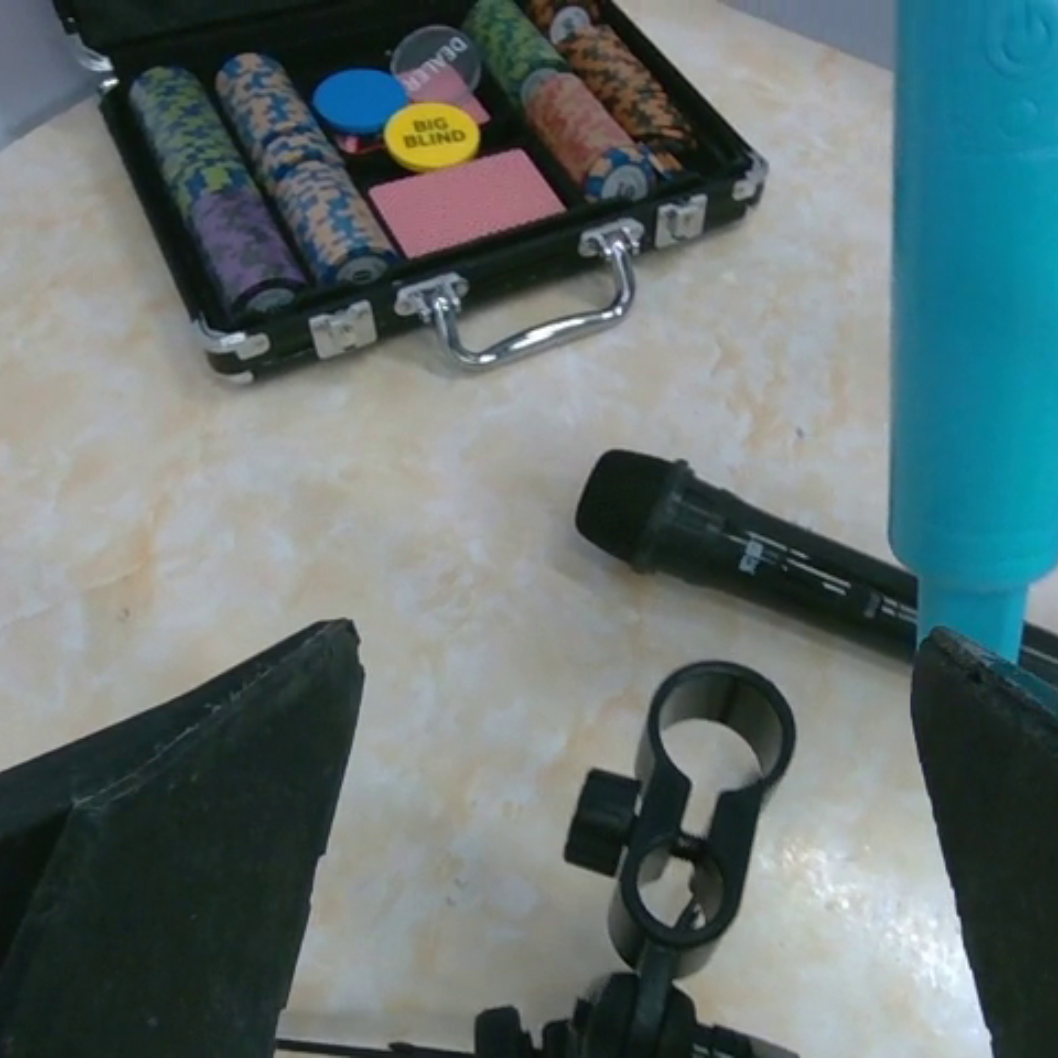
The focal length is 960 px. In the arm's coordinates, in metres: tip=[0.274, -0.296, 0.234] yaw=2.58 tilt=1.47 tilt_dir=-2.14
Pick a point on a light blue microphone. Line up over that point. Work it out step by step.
Light blue microphone: pixel (1017, 67)
Going straight down, the gripper lands at: (591, 943)
Error right in the picture ≈ 0.049 m
Error up in the picture ≈ 0.055 m
Picture right, in the arm's axes = (cos(yaw), sin(yaw)) = (cos(2.58), sin(2.58)) = (-0.846, 0.533)
Picture up, in the arm's axes = (-sin(yaw), cos(yaw)) = (-0.533, -0.846)
Move = error right · picture right + error up · picture up = 0.049 · (-0.846, 0.533) + 0.055 · (-0.533, -0.846) = (-0.071, -0.020) m
New position = tip + move = (0.274, -0.296) + (-0.071, -0.020) = (0.203, -0.316) m
Length of the move = √((-0.071)² + (-0.020)²) = 0.074 m
Lined up to begin with (within 0.02 m)? 0.074 ≥ 0.02, so no
